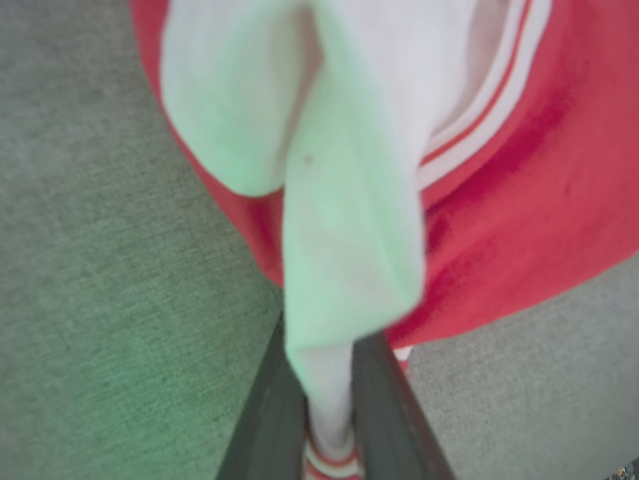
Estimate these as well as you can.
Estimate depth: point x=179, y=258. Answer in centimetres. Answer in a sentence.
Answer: Relative to the camera, point x=179, y=258 sits at a depth of 8.6 centimetres.
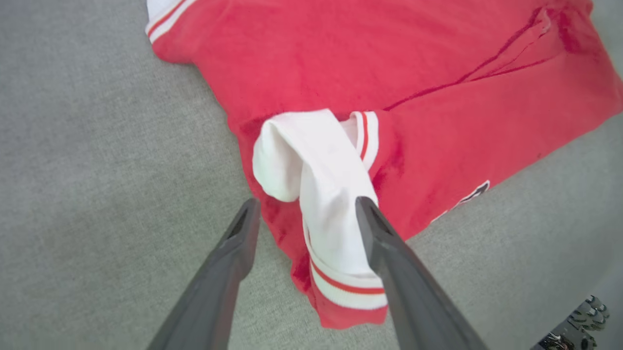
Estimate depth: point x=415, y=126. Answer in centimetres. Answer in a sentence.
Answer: Relative to the camera, point x=415, y=126 sits at a depth of 17.9 centimetres.
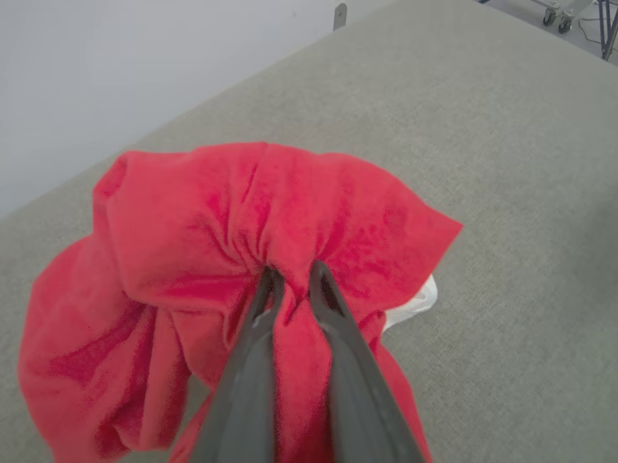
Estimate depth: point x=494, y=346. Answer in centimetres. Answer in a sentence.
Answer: Relative to the camera, point x=494, y=346 sits at a depth of 19.9 centimetres.
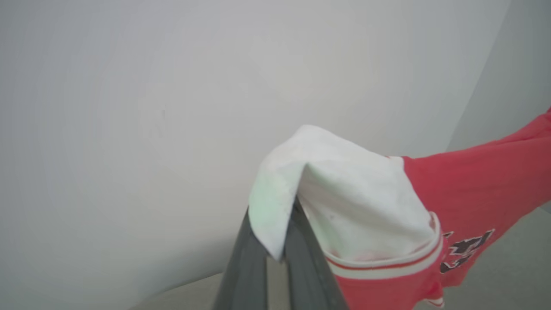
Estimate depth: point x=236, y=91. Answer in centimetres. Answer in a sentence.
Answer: Relative to the camera, point x=236, y=91 sits at a depth of 29.9 centimetres.
